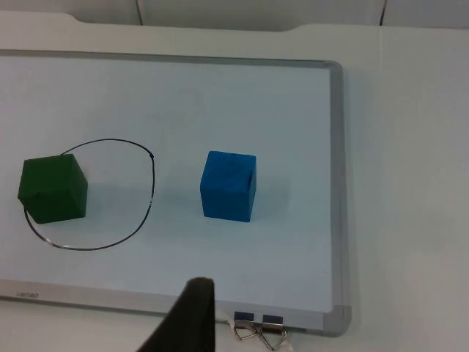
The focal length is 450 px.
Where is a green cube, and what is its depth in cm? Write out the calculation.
Position in the image: (53, 192)
Endpoints: (18, 194), (87, 184)
Apparent size = √((87 − 18)² + (194 − 184)²) = 70 px
Physical size ≈ 7.4 cm
Distance from the camera = focal length × physical size / apparent size = 450 × 7.4 / 70 = 47.6 cm
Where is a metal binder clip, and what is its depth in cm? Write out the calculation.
Position in the image: (243, 319)
Endpoints: (234, 326), (253, 326)
Apparent size = 253 − 234 = 19 px
Physical size ≈ 1.7 cm
Distance from the camera = focal length × physical size / apparent size = 450 × 1.7 / 19 = 40.3 cm
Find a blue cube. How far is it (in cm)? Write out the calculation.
Position in the image: (229, 177)
Endpoints: (224, 218), (232, 153)
Apparent size = √((232 − 224)² + (218 − 153)²) = 65 px
Physical size ≈ 6.8 cm
Distance from the camera = focal length × physical size / apparent size = 450 × 6.8 / 65 = 47.1 cm
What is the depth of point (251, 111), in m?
0.574
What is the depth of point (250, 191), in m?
0.438
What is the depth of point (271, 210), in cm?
47.3
